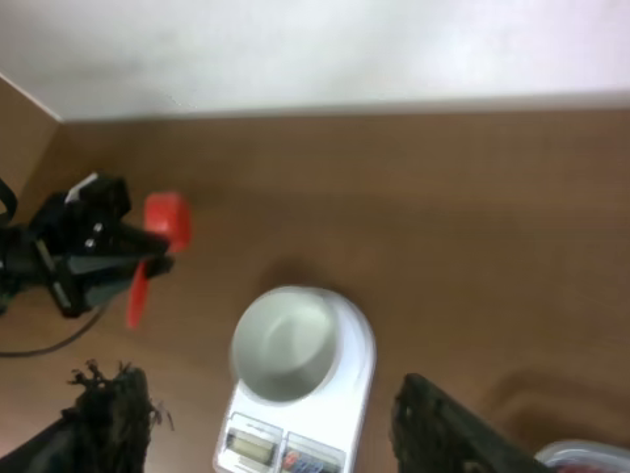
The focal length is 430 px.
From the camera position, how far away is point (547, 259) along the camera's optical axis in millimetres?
462

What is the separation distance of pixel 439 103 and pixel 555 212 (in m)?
0.213

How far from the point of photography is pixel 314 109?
0.675m

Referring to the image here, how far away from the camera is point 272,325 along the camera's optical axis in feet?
1.610

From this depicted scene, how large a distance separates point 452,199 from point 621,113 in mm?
198

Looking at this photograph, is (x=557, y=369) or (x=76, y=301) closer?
(x=76, y=301)

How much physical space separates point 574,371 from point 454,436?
41.8cm

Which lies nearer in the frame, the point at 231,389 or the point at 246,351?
the point at 246,351

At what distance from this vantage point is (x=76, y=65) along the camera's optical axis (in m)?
0.749

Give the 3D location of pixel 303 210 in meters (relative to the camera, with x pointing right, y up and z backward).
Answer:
(-0.017, 0.036, -0.601)

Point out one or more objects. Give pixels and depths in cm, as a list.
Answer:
- pale wall [319,53]: 57.5 cm
- bowl [284,344]: 48.0 cm

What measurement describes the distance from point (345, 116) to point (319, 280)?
10.19 inches

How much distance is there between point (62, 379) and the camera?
25.02 inches

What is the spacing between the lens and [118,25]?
62.4cm

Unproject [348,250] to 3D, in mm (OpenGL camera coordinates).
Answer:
(41, -17, -550)

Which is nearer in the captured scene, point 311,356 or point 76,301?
point 76,301

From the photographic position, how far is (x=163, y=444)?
52.8 cm

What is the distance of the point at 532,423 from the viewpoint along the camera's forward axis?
0.407 metres
